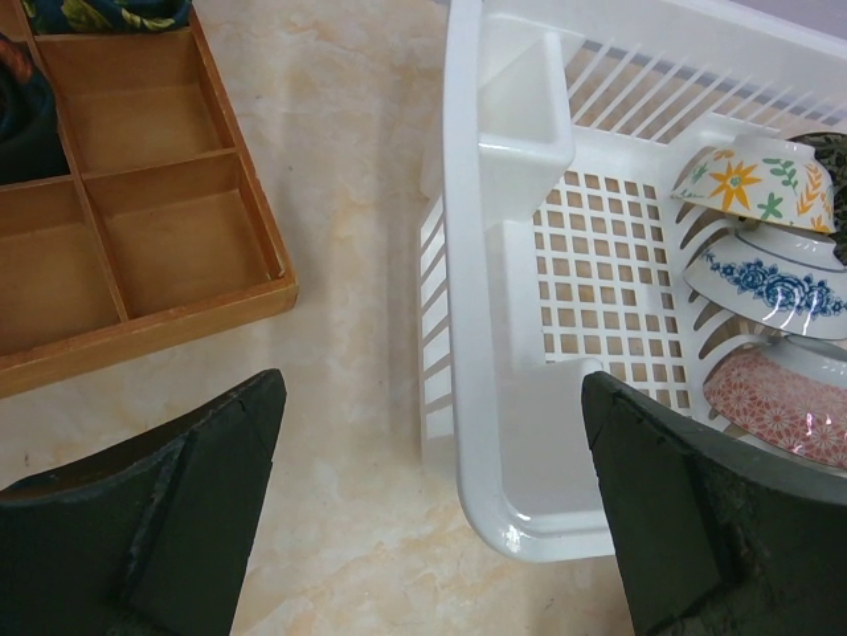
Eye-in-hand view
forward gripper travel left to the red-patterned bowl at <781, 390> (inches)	4.1
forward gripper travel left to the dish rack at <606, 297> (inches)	7.8
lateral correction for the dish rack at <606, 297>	right
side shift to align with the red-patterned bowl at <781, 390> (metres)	right 0.230
